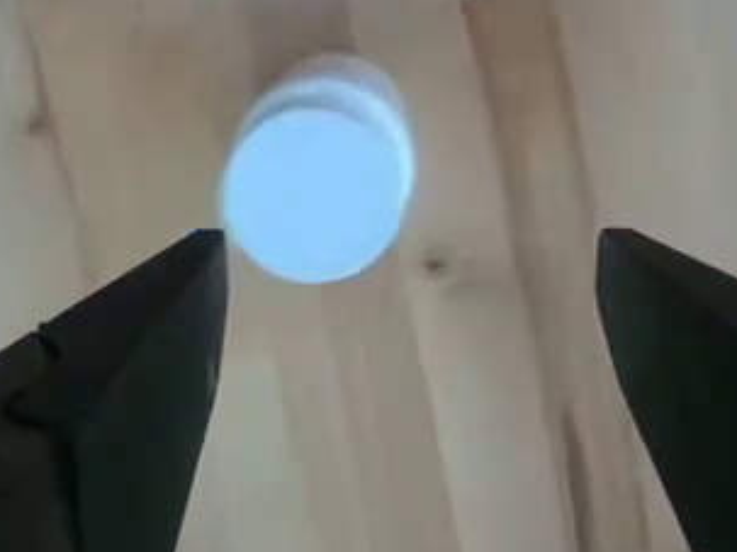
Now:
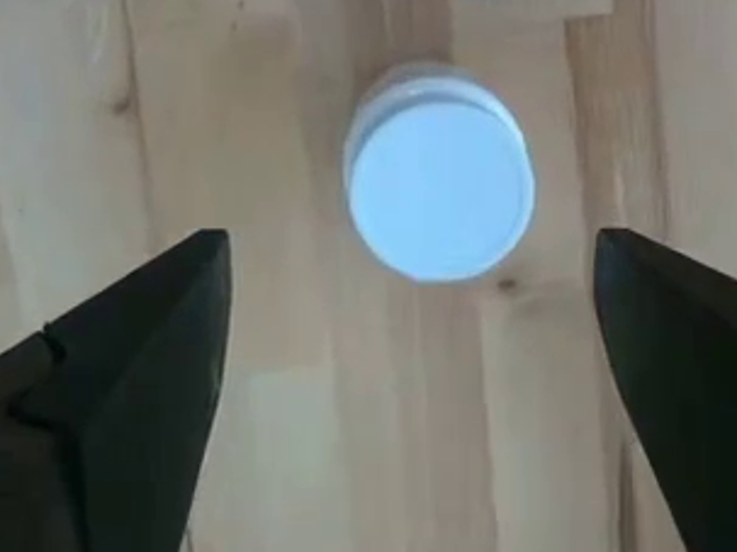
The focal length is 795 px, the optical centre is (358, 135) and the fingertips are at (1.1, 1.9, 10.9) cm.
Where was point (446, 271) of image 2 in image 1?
[330, 268]
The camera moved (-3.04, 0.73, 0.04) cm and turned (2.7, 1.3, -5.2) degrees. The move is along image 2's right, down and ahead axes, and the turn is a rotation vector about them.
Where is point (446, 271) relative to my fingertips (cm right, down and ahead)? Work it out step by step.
Match in image 1: (330, 268)
Lens distortion: small
Corrected for the turn = (330, 268) rotated by (-2.7, -1.3, 5.2) degrees = (298, 303)
Shift in x = 298 − 446 = -148 px
Pixels from centre = 298 − 358 = -60 px
Depth = (focal length × move right − pixels from centre × move ahead) ÷ shift = (795 × (-3.04) − (-60) × 0.04) ÷ (-148) = (-2416.8 − (-2.4)) ÷ (-148) = -2414.4 ÷ (-148) = 16.3 cm
Right of the camera = (x − centre x) × depth ÷ focal length = (446 − 358) × 16.3 ÷ 795 = 1.8 cm
Down from the camera = (y − centre y) × depth ÷ focal length = (271 − 135) × 16.3 ÷ 795 = 2.8 cm
From the fingertips = (right, down, depth) − fingertips = (1.8, 2.8, 16.3) − (1.1, 1.9, 10.9) = (0.7, 0.9, 5.4) cm
Between the fingers? no
